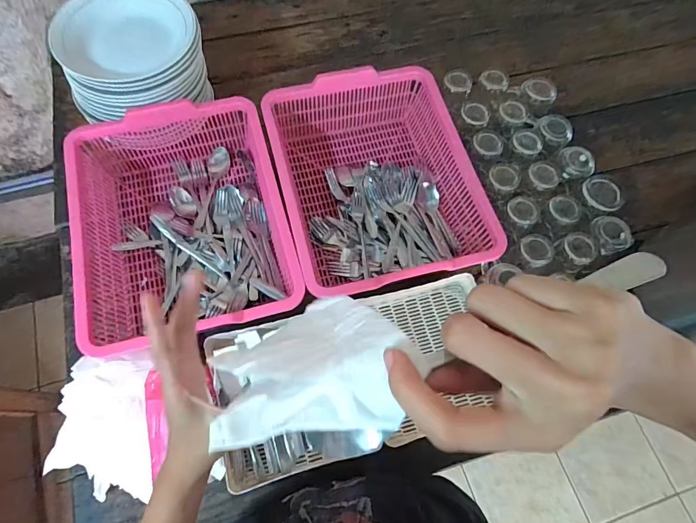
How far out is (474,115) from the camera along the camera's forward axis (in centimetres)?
76.2

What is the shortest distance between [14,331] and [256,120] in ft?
4.096

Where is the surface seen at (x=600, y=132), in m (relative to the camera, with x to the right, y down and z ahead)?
(0.511, -0.260, 0.849)

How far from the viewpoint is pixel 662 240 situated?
0.593m

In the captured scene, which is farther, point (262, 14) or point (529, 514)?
point (529, 514)

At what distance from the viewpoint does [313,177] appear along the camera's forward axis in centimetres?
75.5

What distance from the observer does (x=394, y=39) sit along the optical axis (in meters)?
0.929

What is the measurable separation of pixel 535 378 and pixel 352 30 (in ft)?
3.118

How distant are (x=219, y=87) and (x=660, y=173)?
0.890 m

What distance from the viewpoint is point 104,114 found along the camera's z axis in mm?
696

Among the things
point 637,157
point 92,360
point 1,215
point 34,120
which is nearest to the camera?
point 92,360

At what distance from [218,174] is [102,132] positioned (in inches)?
7.56

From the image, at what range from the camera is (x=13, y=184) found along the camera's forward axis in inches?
50.12

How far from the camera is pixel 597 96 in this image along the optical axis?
872 millimetres

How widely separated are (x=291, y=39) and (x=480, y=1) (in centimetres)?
46.8

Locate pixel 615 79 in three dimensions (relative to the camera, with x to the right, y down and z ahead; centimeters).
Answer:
(55.7, -37.9, 87.8)

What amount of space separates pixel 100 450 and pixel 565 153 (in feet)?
2.808

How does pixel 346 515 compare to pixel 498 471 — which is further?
pixel 498 471

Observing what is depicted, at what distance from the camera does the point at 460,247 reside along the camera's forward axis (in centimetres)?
70.1

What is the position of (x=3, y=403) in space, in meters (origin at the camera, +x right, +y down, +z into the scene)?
(-0.822, 0.339, 0.903)

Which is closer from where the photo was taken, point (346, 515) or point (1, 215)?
point (346, 515)

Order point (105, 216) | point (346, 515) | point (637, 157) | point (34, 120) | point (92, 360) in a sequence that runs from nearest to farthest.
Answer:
point (346, 515) → point (92, 360) → point (105, 216) → point (637, 157) → point (34, 120)

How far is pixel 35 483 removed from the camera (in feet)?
3.100
